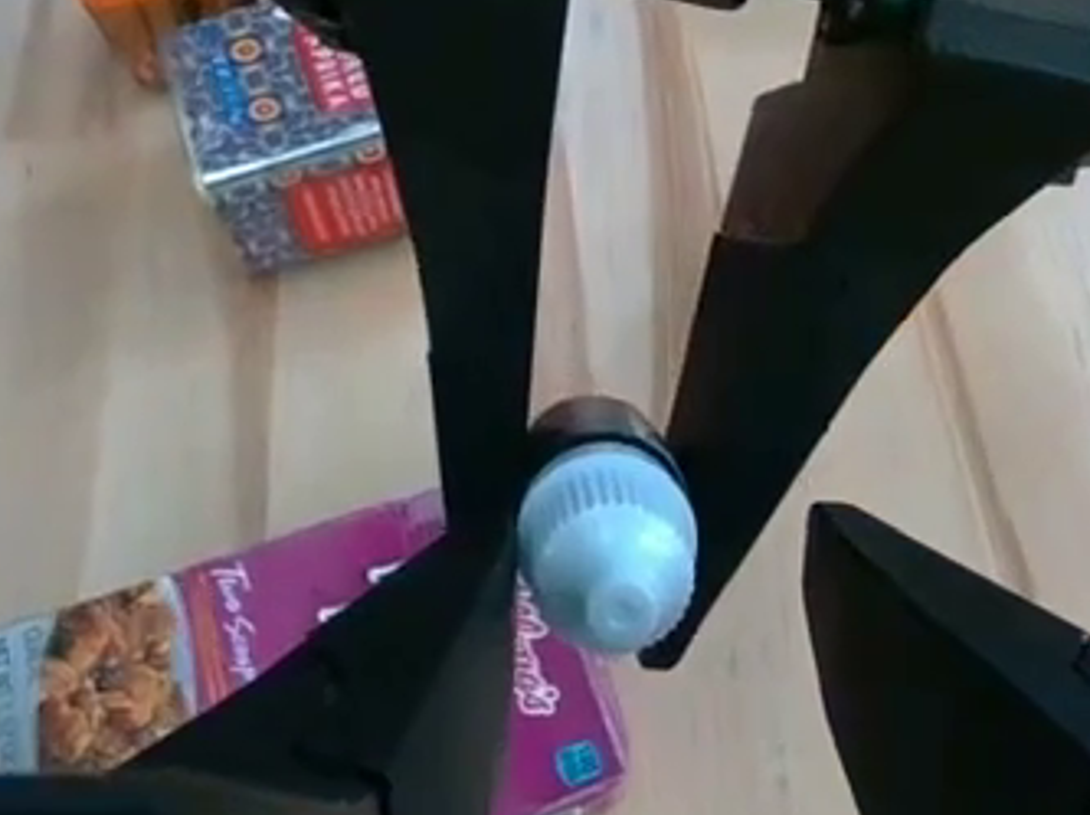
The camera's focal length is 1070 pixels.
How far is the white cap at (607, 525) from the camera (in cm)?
10.2
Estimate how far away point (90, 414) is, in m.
0.289
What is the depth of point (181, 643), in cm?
21.8
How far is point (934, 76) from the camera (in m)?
0.093
